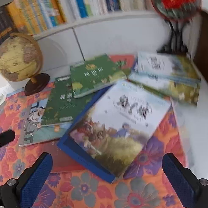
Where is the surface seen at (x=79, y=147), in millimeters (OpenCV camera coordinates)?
(-58, 101, 292)

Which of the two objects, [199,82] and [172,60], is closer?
[199,82]

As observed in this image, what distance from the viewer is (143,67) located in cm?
42.0

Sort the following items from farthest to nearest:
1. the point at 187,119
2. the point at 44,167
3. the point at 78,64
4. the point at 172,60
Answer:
the point at 78,64, the point at 172,60, the point at 187,119, the point at 44,167

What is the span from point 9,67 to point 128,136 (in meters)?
0.433

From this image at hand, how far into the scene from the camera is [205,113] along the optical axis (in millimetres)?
295

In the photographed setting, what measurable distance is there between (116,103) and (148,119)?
93 millimetres

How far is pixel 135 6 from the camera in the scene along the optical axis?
400 millimetres

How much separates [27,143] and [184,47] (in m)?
0.692

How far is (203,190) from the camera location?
48mm

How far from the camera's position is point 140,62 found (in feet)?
1.478

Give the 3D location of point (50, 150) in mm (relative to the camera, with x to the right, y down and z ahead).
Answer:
(-145, 121, 313)

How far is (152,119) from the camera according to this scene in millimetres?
300

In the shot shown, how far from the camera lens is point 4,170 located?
0.970ft

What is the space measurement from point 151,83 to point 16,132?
47.6 cm

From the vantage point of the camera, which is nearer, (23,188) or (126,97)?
(23,188)

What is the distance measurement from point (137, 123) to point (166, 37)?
0.402 meters

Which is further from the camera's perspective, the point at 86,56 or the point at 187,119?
the point at 86,56

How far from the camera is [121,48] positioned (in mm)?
515

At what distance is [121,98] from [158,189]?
246mm

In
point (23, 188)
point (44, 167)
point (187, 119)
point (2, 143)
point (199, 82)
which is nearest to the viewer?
point (23, 188)

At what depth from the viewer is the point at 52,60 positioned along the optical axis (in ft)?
1.809

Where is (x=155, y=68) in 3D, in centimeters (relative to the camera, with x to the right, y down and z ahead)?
(17.5, -12.4, 41.2)
